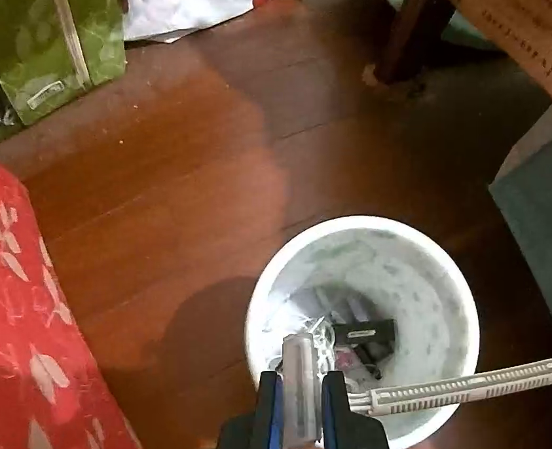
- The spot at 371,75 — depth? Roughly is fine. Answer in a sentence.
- From the lens, the spot at 371,75 is about 24 inches away.
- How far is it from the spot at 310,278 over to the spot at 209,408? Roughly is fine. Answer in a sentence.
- The Euclidean distance from the spot at 310,278 to the spot at 209,408 measures 7 inches.
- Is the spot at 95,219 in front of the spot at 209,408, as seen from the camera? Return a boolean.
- False
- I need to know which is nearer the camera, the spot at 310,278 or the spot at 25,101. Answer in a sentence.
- Of the spot at 310,278 and the spot at 25,101, the one in front from the camera's view is the spot at 310,278.
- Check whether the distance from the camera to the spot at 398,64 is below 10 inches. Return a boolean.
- False
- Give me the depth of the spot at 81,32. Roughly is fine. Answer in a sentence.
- From the viewpoint of this photo, the spot at 81,32 is 18 inches away.
